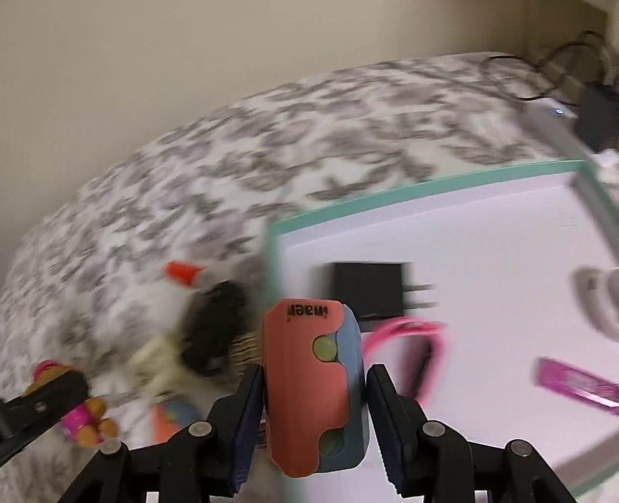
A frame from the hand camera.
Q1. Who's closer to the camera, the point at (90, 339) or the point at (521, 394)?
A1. point at (521, 394)

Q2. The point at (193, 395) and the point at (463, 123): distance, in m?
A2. 0.369

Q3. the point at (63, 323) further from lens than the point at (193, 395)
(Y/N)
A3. Y

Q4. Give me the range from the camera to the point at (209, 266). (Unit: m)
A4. 0.268

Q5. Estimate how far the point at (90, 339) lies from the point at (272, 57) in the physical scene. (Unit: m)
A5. 0.470

